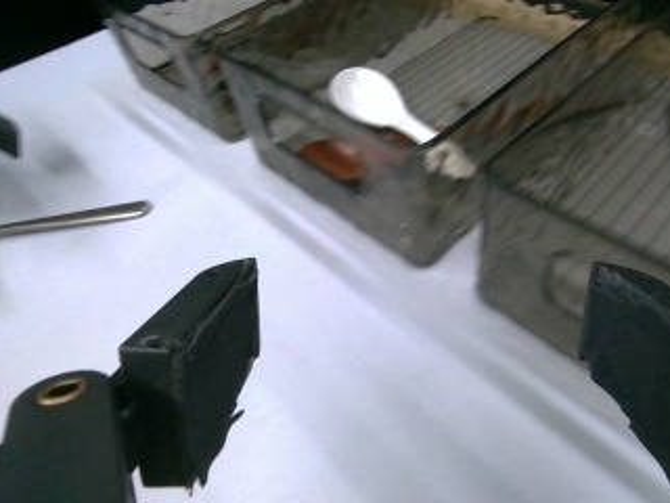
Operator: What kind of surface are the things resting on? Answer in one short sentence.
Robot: They are resting on a plain white surface, like a covered tabletop.
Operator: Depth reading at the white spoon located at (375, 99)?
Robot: approx. 30.9 centimeters
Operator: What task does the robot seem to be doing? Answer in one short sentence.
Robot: It seems to be sorting utensils into bins.
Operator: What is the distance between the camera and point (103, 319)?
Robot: approx. 24.9 centimeters
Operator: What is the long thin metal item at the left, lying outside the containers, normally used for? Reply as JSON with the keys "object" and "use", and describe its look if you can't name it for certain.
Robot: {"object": "thin metal handle, probably of a utensil", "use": "probably eating or serving food"}
